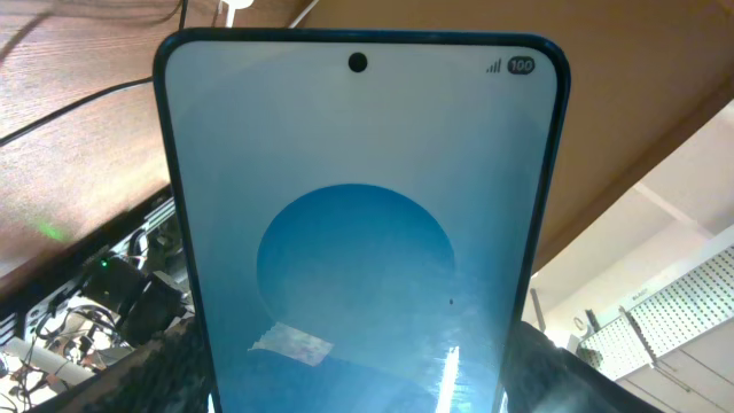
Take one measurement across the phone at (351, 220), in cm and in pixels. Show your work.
Real size ≈ 7.7 cm
Edge pixels: (178, 219), (539, 223)
Size in the image = √((539 − 178)² + (223 − 219)²) = 361 px
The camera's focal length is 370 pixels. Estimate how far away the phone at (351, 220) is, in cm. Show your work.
Distance = focal length × real size / size in the image = 370 × 7.7 / 361 = 7.9 cm
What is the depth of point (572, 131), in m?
0.778
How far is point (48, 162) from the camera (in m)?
0.344
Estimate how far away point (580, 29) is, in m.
0.695
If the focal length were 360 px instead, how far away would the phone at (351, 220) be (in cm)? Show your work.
Distance = focal length × real size / size in the image = 360 × 7.7 / 361 = 7.7 cm
